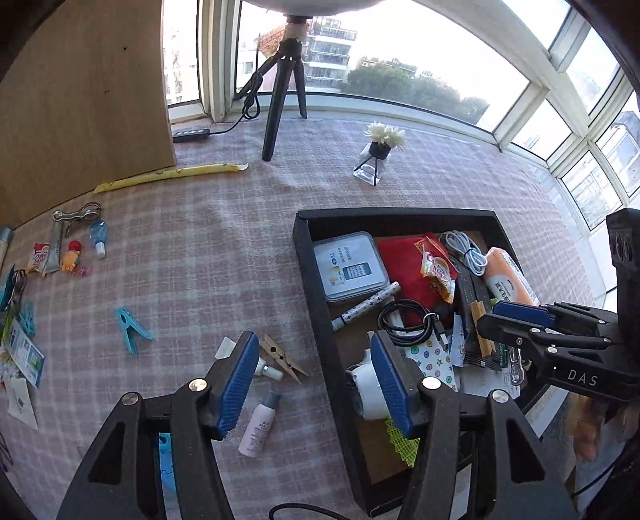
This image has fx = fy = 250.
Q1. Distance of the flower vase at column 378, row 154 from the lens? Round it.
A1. Approximately 31 centimetres.

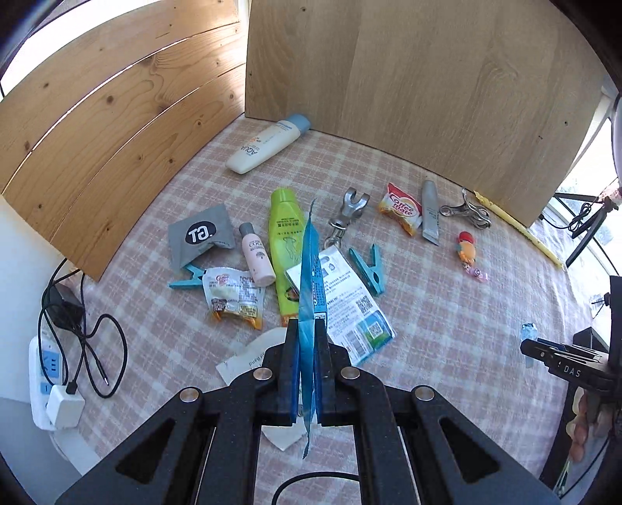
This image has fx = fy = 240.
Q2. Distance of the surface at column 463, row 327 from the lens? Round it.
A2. Approximately 20 centimetres.

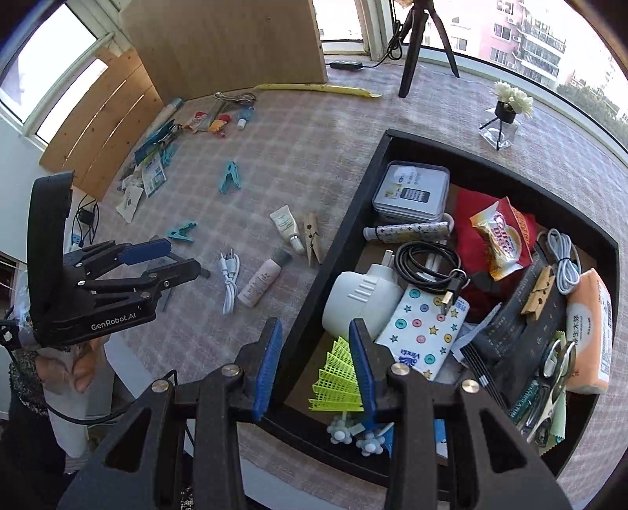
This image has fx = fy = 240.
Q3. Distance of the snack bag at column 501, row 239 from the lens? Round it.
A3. Approximately 15 centimetres.

